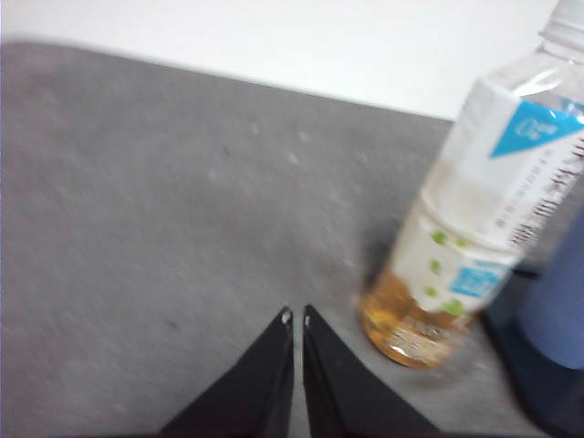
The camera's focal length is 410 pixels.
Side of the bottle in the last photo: right.
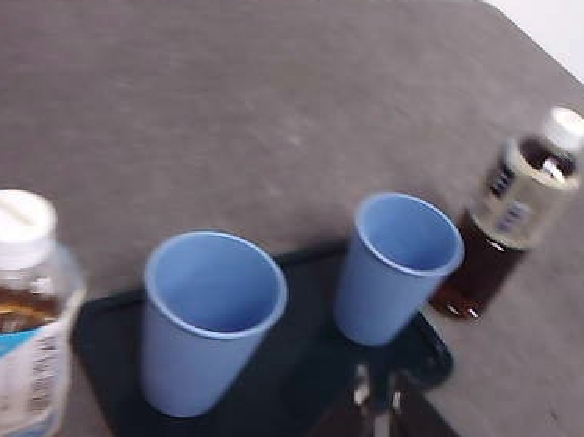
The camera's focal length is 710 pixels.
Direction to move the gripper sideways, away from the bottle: right.
